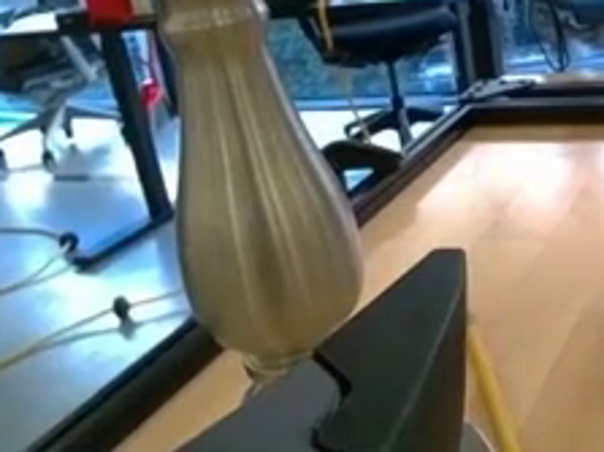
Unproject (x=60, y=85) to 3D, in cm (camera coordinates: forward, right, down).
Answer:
(381.3, -96.9, -59.0)

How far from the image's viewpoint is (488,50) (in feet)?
7.335

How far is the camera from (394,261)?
59.7cm

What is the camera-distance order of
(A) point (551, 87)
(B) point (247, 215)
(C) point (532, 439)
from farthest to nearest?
(A) point (551, 87), (C) point (532, 439), (B) point (247, 215)

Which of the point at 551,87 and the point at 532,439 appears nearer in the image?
the point at 532,439

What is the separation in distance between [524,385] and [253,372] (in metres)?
0.179

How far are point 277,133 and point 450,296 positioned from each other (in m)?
0.198

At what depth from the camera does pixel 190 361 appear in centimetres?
51.7

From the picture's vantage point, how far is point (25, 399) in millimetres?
2277

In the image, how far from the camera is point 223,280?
0.954 ft

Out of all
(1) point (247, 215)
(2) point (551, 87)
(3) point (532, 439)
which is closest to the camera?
(1) point (247, 215)

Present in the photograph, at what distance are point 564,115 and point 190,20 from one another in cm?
56.1

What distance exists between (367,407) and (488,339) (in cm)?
43.1

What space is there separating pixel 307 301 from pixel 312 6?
184.4 cm

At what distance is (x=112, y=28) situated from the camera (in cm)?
250.9

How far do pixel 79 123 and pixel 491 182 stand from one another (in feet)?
11.415

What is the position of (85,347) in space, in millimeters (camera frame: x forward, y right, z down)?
(2459, -542, 308)

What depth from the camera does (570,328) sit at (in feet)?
1.535

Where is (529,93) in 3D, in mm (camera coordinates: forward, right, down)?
(806, 217, -126)

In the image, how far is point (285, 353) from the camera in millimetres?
301

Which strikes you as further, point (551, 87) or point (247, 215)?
point (551, 87)

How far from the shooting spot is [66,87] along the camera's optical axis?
382.1cm
